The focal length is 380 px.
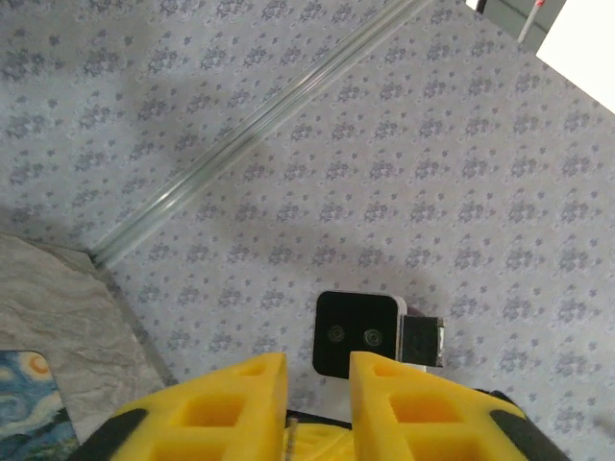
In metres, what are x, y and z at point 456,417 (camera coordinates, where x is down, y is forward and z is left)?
(0.032, 0.064, -0.025)

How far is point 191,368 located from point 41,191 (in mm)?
402

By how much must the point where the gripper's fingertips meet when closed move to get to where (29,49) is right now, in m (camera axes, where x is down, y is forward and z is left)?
(-0.246, 0.340, 0.329)

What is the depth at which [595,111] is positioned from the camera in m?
0.70

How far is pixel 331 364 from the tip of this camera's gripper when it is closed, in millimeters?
93

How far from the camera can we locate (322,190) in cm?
76.0

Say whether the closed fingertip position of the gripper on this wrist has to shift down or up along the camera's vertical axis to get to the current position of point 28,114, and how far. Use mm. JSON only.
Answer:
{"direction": "up", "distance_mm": 187}

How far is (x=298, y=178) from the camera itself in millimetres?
775

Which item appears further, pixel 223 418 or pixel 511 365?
pixel 511 365

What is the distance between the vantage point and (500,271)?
669mm

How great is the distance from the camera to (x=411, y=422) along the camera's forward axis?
71mm

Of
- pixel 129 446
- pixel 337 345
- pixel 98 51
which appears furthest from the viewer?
pixel 98 51

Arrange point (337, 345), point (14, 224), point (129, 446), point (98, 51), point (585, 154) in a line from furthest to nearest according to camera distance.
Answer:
1. point (585, 154)
2. point (14, 224)
3. point (98, 51)
4. point (337, 345)
5. point (129, 446)

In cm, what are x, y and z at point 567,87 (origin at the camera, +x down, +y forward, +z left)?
(-27.8, 72.2, -49.5)

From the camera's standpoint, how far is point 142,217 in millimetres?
785

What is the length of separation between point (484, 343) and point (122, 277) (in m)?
0.72

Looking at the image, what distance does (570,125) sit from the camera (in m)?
0.71

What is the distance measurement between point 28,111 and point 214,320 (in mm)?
451

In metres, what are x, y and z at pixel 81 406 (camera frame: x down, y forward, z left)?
(0.221, 0.469, 0.291)

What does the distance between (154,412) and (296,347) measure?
2.165 ft

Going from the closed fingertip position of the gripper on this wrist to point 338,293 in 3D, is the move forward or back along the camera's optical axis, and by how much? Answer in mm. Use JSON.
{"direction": "forward", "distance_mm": 94}

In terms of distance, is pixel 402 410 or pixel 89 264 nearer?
pixel 402 410

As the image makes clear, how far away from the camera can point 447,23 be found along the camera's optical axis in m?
0.79

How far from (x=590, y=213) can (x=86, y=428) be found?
2.770 ft

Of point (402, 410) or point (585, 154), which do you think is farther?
point (585, 154)

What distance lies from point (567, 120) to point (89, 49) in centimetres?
80.4

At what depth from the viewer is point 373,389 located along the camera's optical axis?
2.77 inches
